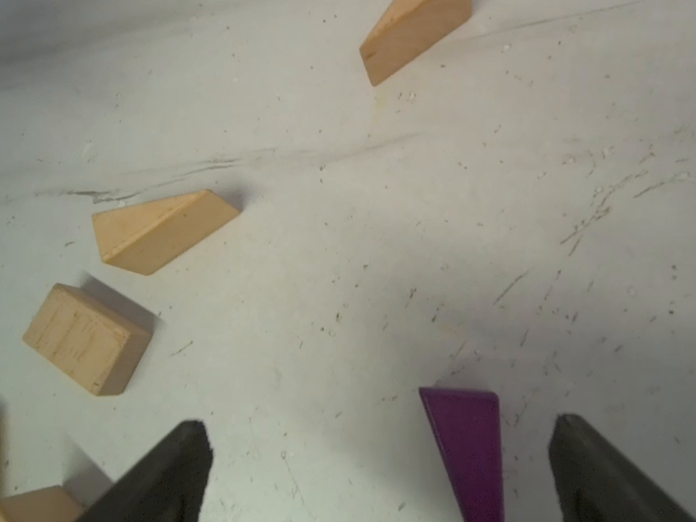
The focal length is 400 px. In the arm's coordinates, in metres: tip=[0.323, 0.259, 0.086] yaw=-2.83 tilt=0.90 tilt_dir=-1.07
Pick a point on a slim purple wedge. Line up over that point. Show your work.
Slim purple wedge: pixel (469, 454)
Spot straight below the gripper: (418, 426)
Error right in the picture ≈ 0.020 m
Error up in the picture ≈ -0.006 m
Picture right, in the arm's axes = (cos(yaw), sin(yaw)) = (cos(-2.83), sin(-2.83)) = (-0.952, -0.307)
Picture up, in the arm's axes = (-sin(yaw), cos(yaw)) = (0.307, -0.952)
Move = error right · picture right + error up · picture up = 0.020 · (-0.952, -0.307) + (-0.006) · (0.307, -0.952) = (-0.021, 0.000) m
Goal = tip + move = (0.323, 0.259) + (-0.021, 0.000) = (0.302, 0.259) m
Length of the move = √((-0.021)² + 0.000²) = 0.021 m
Already lined up (within 0.02 m)? 0.021 ≥ 0.02, so no
